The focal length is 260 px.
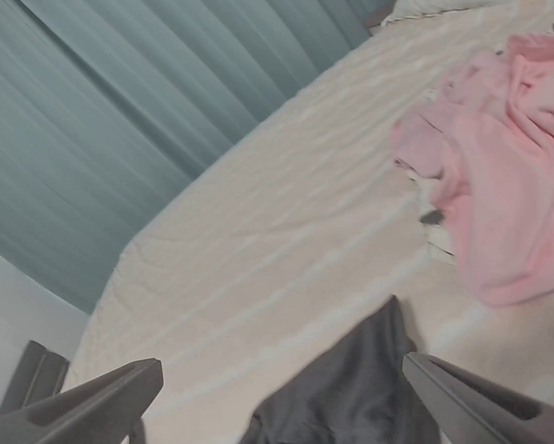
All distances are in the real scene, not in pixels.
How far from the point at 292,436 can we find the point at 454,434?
179 mm

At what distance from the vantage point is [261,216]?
50.4 cm

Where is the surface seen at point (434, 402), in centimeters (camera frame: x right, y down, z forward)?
(5.2, 5.9, 6.8)

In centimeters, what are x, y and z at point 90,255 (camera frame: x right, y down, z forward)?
(-138.0, 24.0, 170.4)

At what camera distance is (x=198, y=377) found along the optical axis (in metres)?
0.317

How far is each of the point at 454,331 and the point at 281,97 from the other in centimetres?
137.2

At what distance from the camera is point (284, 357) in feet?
0.853

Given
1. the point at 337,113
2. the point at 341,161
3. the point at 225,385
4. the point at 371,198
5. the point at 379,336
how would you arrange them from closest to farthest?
the point at 379,336 < the point at 225,385 < the point at 371,198 < the point at 341,161 < the point at 337,113

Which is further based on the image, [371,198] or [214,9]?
[214,9]

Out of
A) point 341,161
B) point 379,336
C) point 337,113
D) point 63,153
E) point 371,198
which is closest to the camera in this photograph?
point 379,336

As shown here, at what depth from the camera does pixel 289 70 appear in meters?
1.254

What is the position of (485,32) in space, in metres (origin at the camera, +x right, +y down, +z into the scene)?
(0.442, -0.404, 0.398)

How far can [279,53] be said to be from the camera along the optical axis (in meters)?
1.204

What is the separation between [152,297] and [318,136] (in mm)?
556

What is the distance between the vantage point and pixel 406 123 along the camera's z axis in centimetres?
31.0

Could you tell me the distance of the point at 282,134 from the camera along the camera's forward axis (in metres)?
0.775

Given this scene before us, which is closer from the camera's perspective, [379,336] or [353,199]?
[379,336]

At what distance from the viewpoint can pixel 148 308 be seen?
577 mm

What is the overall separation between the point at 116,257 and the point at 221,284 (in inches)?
66.91

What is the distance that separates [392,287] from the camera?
0.236m

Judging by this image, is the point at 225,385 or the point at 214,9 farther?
the point at 214,9

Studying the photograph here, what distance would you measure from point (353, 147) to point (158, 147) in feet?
4.081

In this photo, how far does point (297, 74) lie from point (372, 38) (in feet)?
1.529
